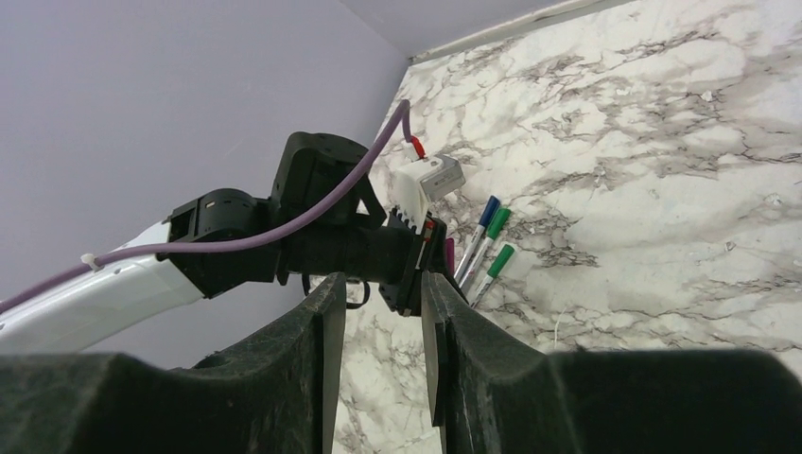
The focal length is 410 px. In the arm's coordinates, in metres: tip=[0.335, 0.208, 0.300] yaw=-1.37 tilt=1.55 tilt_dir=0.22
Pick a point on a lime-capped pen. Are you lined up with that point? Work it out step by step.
Lime-capped pen: pixel (508, 251)
Spot straight below the gripper: (666, 412)
Error right in the picture ≈ -0.095 m
Error up in the picture ≈ 0.191 m
Picture right, in the arm's axes = (cos(yaw), sin(yaw)) = (cos(-1.37), sin(-1.37)) = (0.199, -0.980)
Picture up, in the arm's axes = (-sin(yaw), cos(yaw)) = (0.980, 0.199)
Move = error right × picture right + error up × picture up = -0.095 × (0.199, -0.980) + 0.191 × (0.980, 0.199) = (0.168, 0.131) m
New position = tip + move = (0.335, 0.208) + (0.168, 0.131) = (0.503, 0.339) m
Distance to move = √(0.168² + 0.131²) = 0.213 m
Lined up (within 0.02 m)? 0.213 ≥ 0.02, so no
